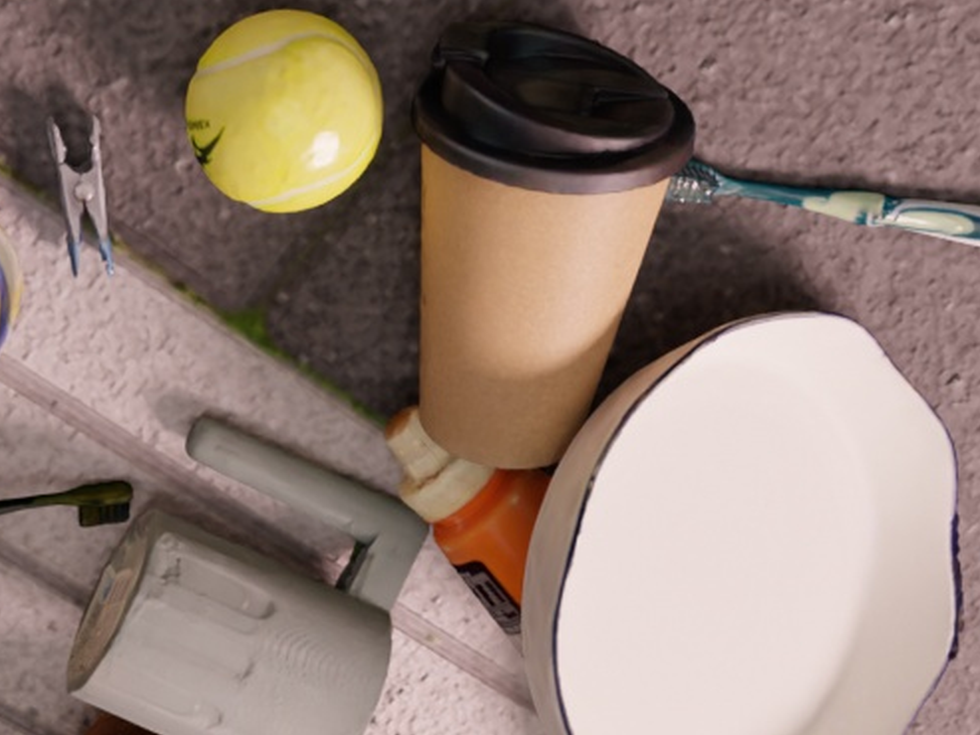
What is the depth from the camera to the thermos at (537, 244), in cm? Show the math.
Edges: (605, 45), (443, 451)
True span parallel to the image plane ~ 15.0 cm
Apparent span = sqrt((605 - 443)**2 + (451 - 45)**2) = 437 px
Focal length ~ 1820 px
Depth = focal length * true span / apparent span = 1820 * 15.0 / 437 = 62.5 cm
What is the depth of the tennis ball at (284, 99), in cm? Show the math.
Edges: (284, 8), (284, 214)
True span parallel to the image plane ~ 6.8 cm
Apparent span = 214 - 8 = 206 px
Depth = focal length * true span / apparent span = 1820 * 6.8 / 206 = 60.1 cm
